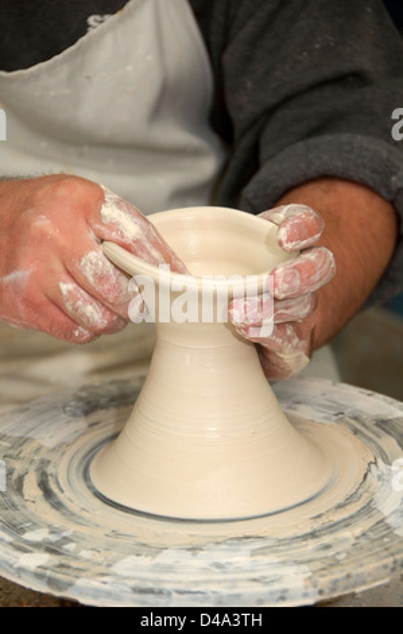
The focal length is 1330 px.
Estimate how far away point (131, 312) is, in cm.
73.6
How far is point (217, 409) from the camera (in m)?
0.725
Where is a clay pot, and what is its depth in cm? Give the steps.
Location: (206, 389)
Edge pixels: (204, 208), (212, 518)
Apparent size = √((212 − 204)² + (518 − 208)²) = 310 px
Physical size ≈ 17.0 cm
Depth = focal length × physical size / apparent size = 1330 × 17.0 / 310 = 72.9 cm
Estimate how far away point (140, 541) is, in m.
0.675
